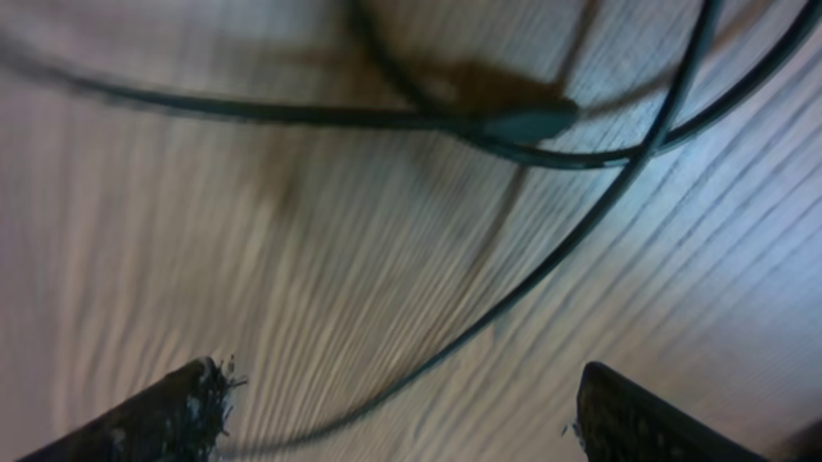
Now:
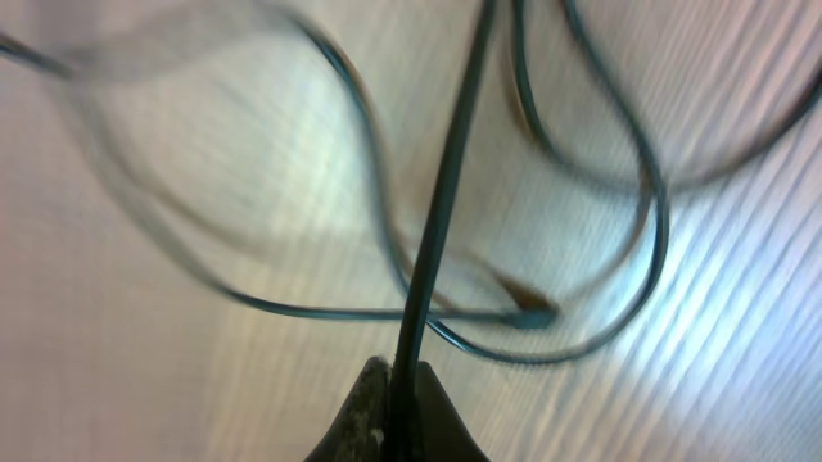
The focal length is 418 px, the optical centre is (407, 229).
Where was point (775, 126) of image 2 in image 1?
out of view
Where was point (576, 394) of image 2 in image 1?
[606, 230]
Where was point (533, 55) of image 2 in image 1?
out of view
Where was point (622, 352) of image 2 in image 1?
[695, 167]
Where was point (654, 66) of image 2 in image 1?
out of view
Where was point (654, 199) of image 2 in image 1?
out of view
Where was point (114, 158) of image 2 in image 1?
out of view
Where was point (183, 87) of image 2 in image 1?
out of view
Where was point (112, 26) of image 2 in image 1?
out of view
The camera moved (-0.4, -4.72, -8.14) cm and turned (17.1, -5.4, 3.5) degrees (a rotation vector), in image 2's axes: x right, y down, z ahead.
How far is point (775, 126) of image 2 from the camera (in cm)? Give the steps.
Match in image 1: out of view, so can't triangulate
Depth by eye ≈ 16.9 cm
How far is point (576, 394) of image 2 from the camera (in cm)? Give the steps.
Match in image 1: (606, 230)
Lens distortion: small
With the camera's turn undone = (606, 230) rotated by (-17.1, 5.4, -3.5) degrees = (671, 347)
Shift in x = 671 − 576 = 95 px
Pixels from centre = 671 − 407 = 264 px
Depth = (focal length × move right − pixels from centre × move ahead) / shift = (418 × (-0.4) − 264 × (-8.14)) / 95 = (-167.2 − (-2148.96)) / 95 = 1981.76 / 95 = 20.9 cm
